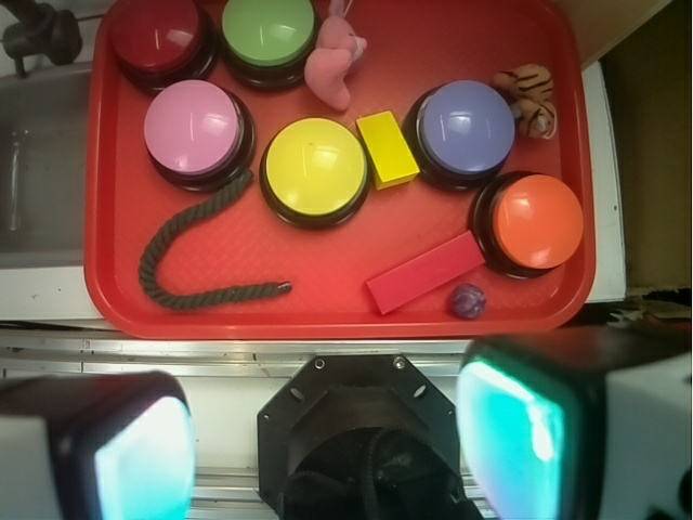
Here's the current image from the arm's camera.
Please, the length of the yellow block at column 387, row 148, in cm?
5.9 centimetres
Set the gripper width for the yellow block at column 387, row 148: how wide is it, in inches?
1.2 inches
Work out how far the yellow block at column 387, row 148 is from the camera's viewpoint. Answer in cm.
27.6 centimetres
